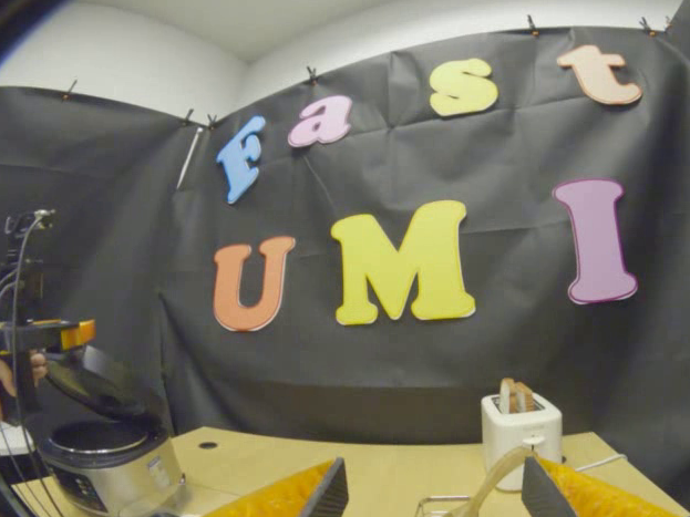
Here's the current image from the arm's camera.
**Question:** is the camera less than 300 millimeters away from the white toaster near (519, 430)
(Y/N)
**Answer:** N

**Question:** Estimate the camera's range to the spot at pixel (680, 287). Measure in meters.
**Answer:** 0.538

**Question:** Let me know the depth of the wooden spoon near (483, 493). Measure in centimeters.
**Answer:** 29.3

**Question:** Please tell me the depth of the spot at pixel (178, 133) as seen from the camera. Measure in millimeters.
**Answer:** 1587

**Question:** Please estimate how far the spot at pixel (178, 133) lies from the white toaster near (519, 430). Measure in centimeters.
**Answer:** 190.0

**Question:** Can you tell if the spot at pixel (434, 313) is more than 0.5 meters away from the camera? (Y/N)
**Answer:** Y

